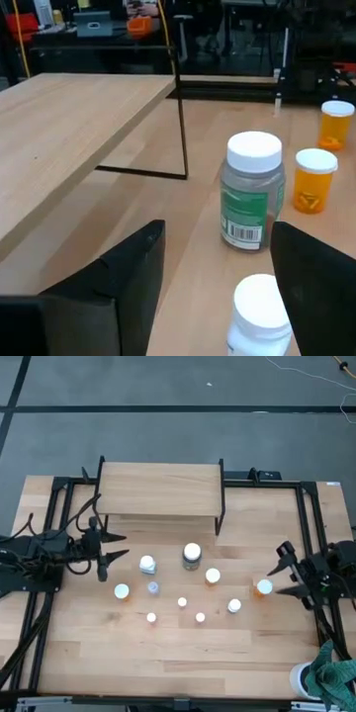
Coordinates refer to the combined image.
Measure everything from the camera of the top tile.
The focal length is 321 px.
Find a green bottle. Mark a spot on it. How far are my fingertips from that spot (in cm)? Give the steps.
Where the fingertips would meet: at (220, 238), depth ≈ 11.0 cm
Green bottle: at (252, 193), depth ≈ 30.2 cm
Forward = object depth - fingertip depth = 30.2 - 11.0 = 19.2 cm
Right of the fingertips ≈ 4.8 cm
Down from the fingertips ≈ -0.9 cm
Straight-line distance = sqrt(forward^2 + right^2 + down^2) = sqrt(19.2^2 + 4.8^2 + (-0.9)^2) = 19.8 cm
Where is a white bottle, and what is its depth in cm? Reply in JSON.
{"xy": [260, 315], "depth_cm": 19.5}
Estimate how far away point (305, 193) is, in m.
0.389
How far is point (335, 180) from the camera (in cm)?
46.1
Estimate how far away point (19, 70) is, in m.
2.831
